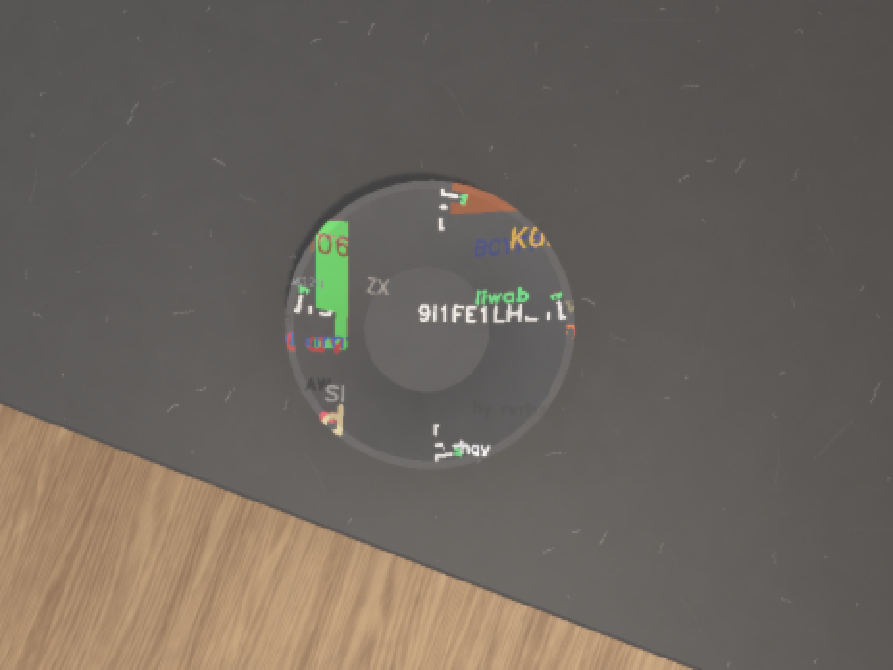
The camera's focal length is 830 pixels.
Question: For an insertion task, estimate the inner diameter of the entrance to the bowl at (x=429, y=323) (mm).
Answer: 121

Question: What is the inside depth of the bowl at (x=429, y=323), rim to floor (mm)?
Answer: 31

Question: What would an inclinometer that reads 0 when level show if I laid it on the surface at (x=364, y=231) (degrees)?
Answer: 45

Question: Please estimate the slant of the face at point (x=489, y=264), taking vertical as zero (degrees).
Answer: 45

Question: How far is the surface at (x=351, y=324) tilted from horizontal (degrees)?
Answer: 45

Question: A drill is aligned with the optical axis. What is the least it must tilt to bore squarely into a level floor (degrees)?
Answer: 6

